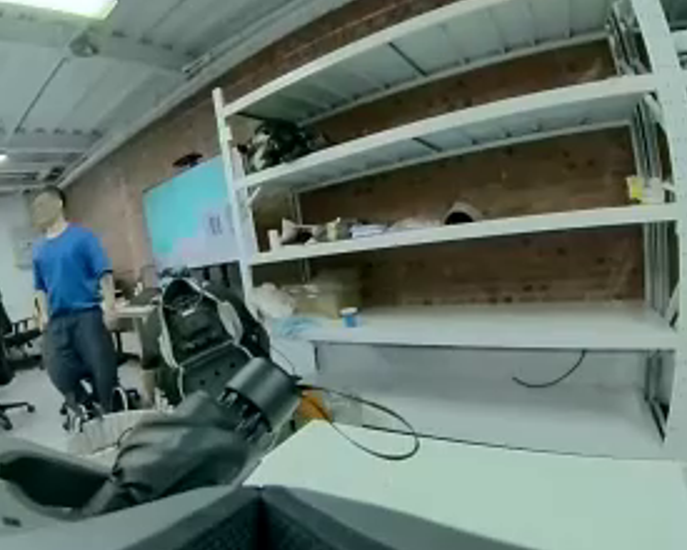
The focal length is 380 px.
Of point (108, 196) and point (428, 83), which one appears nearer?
point (428, 83)

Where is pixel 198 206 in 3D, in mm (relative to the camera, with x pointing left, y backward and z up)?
(980, -2444, 488)

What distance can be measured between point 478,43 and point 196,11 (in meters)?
1.97

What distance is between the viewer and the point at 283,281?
2608 millimetres

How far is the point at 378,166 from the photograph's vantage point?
7.026 feet

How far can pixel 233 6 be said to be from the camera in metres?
2.38

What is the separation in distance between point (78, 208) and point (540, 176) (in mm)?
5113

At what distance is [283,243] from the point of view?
6.958ft

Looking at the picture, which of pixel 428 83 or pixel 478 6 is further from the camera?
pixel 428 83

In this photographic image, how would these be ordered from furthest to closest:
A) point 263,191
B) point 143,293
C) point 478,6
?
point 143,293
point 263,191
point 478,6

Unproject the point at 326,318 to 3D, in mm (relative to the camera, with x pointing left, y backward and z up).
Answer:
(90, -2005, -232)

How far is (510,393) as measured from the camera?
1900mm

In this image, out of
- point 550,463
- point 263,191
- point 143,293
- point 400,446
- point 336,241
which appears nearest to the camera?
point 550,463

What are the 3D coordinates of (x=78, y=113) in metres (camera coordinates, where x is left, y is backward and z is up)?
(2.700, -3.225, 1.782)

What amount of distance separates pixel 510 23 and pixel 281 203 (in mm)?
1654

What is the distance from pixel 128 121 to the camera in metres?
3.42

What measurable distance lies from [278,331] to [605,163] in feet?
5.96

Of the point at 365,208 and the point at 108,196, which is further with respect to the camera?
the point at 108,196

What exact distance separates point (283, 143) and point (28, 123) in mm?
3365

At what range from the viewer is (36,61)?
2.17 meters

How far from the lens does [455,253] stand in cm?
207.7

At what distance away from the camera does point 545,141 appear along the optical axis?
5.844 feet

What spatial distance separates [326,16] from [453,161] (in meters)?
1.25
